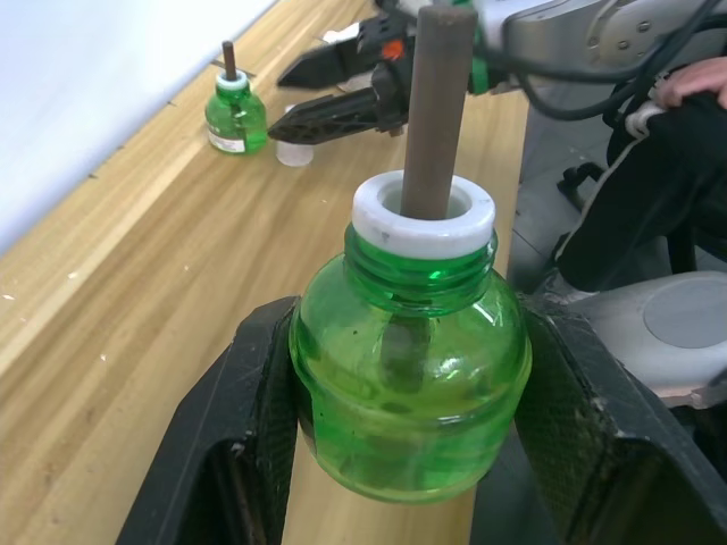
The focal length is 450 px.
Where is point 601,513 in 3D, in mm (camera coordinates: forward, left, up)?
(61, -33, -33)

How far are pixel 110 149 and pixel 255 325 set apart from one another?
1.011 feet

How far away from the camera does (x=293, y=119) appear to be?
298 millimetres

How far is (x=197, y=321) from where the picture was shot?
10.15 inches

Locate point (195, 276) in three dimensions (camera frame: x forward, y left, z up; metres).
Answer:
(0.276, 0.104, -0.002)

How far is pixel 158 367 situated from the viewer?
0.784ft

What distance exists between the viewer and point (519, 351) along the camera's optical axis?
2.90 inches

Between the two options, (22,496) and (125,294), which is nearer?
(22,496)

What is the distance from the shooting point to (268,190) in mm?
327

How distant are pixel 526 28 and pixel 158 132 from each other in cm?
27.3

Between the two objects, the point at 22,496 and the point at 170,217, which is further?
the point at 170,217

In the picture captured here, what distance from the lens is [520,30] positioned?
0.250 m

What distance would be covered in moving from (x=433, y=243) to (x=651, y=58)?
0.251 meters

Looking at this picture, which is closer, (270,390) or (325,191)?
(270,390)

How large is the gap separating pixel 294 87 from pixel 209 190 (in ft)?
0.328

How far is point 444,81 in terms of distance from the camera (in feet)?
0.184

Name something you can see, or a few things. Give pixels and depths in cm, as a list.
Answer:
- green bottle (409, 385): 6.6 cm

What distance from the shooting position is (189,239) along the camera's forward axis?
0.960 feet
